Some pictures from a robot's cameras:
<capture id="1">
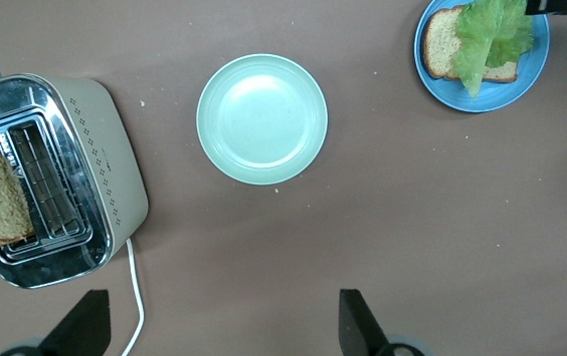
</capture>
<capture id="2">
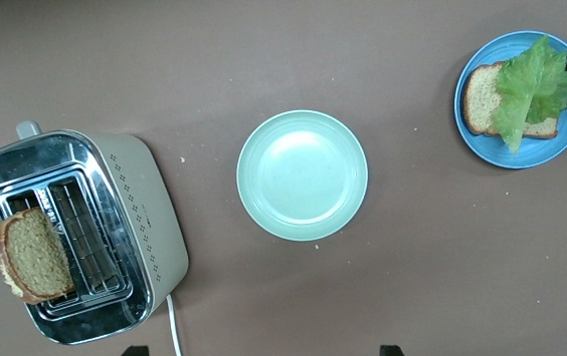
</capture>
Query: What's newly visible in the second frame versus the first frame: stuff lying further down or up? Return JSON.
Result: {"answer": "up"}
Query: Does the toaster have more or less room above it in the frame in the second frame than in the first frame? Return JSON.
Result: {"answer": "more"}
